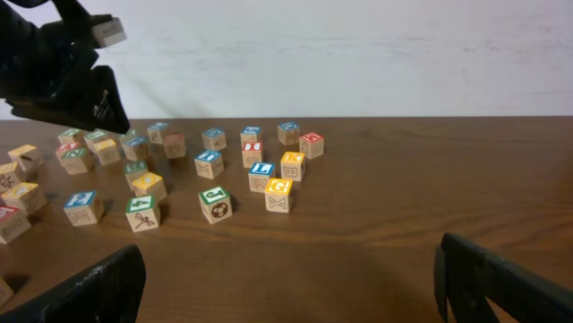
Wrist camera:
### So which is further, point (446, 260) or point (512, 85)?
That would be point (512, 85).

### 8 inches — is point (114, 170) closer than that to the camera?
no

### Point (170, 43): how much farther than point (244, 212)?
My estimate is 7.8 inches.

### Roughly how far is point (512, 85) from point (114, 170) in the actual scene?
roughly 28.9 inches

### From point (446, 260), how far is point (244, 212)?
Somewhere around 11.7 inches.

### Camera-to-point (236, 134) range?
The depth is 22.0 inches.

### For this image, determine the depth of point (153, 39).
About 22.1 inches.

